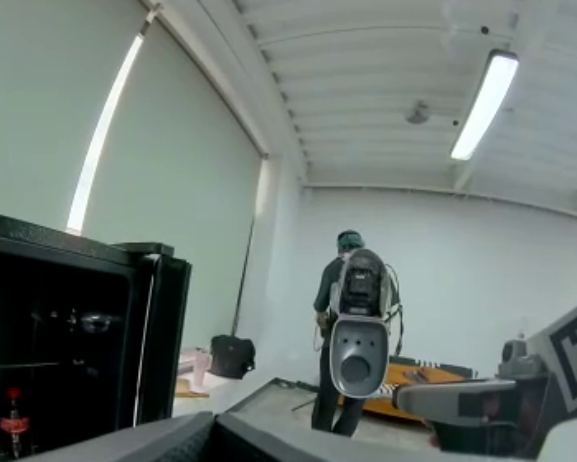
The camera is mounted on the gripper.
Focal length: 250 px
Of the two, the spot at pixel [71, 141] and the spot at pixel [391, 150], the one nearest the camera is the spot at pixel [71, 141].
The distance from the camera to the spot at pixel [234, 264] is 2.22 m.
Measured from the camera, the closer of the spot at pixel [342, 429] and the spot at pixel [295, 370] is the spot at pixel [342, 429].
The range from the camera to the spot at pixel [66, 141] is 0.74 m.
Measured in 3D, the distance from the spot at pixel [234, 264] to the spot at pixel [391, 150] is 2.27 m.
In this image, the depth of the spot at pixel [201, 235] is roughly 1.68 m.
